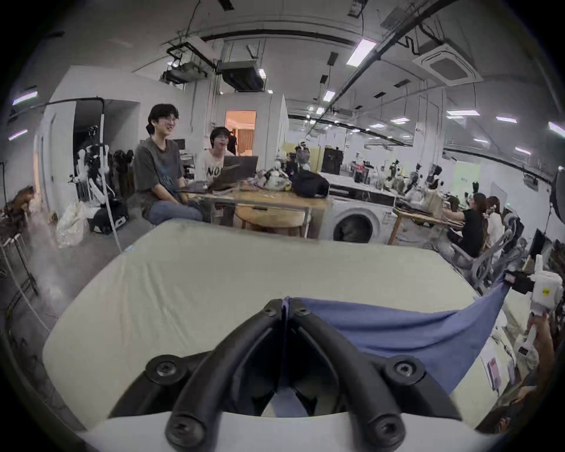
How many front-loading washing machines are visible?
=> There is one front-loading washing machine.
Checking: how far is the table near (213, 290) from my camera right now? A rough figure will do.
=> 0.51 metres
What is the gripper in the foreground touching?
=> It appears to be holding a blue cloth.
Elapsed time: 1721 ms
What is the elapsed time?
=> 1721 ms
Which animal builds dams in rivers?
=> Beavers build dams in rivers.
Distance of pixel (200, 284) from the lens? A rough figure will do.
=> 0.52 metres
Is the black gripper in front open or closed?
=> Closed at the tips
